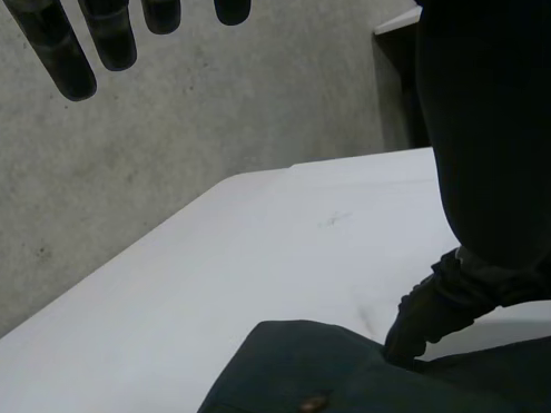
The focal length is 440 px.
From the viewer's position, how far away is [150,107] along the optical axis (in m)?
0.828

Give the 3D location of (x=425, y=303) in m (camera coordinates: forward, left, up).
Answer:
(0.284, -0.095, -0.061)

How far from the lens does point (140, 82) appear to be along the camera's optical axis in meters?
0.810

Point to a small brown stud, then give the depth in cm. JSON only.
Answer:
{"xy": [312, 406], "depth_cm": 30.1}

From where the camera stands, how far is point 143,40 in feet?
2.671

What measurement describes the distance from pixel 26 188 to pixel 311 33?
953mm

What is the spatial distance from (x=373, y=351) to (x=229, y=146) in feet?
2.416

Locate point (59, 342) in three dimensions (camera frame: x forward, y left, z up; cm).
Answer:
(52.6, 26.8, -16.8)

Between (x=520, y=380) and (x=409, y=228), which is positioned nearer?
(x=520, y=380)

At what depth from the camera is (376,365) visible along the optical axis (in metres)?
0.315

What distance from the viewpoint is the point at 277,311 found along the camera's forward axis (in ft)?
1.439

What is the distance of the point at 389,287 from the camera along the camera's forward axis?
1.366ft

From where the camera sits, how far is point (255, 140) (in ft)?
3.529

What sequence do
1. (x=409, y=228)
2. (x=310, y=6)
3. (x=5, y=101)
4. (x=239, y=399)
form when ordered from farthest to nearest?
(x=310, y=6), (x=5, y=101), (x=409, y=228), (x=239, y=399)

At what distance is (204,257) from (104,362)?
0.669ft

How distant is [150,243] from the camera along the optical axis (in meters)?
0.750

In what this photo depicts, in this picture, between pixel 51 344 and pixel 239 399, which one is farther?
pixel 51 344

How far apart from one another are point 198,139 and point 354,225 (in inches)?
19.02
